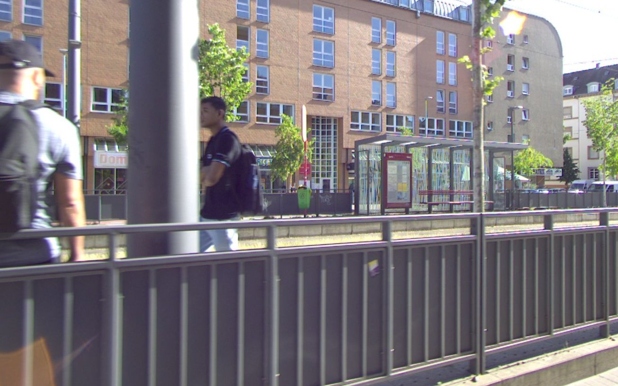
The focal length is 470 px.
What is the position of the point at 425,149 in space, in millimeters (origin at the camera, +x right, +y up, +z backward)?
(4774, 1701, -18993)

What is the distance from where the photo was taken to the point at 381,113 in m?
42.1

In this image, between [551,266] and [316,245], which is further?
[316,245]

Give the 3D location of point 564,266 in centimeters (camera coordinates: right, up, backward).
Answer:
(183, -50, -334)

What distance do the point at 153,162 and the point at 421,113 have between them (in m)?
44.5

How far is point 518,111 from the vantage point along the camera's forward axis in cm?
4995

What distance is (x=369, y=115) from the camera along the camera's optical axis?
137 feet

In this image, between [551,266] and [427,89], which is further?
[427,89]

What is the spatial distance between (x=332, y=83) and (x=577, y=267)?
37382 millimetres

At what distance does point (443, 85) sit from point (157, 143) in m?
46.8

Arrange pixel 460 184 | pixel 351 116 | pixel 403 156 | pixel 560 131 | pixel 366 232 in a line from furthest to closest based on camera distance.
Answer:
pixel 560 131
pixel 351 116
pixel 460 184
pixel 403 156
pixel 366 232

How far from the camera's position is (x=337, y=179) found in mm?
40768

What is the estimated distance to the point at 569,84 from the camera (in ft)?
241

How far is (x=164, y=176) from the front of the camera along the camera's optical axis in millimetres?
2182

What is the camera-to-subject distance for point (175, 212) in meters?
2.20

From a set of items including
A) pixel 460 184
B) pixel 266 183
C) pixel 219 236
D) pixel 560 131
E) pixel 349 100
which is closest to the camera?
pixel 219 236

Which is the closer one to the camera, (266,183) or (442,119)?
(266,183)

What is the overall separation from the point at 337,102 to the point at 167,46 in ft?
126

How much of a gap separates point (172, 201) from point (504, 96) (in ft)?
172

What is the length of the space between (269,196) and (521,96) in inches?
2099

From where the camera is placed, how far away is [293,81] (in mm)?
37833

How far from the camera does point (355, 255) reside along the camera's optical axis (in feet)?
29.6

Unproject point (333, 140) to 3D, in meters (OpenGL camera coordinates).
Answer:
(2.25, 4.55, -41.68)
